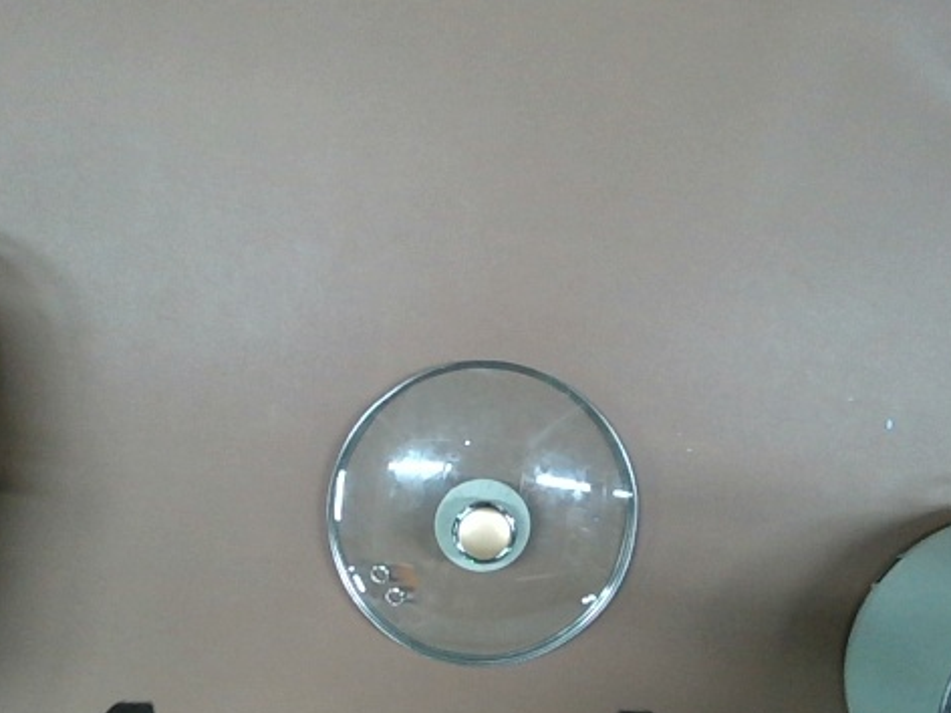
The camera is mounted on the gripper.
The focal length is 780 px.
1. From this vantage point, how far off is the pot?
19.8 inches.
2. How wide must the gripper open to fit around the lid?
9.4 inches.
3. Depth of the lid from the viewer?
21.9 inches.
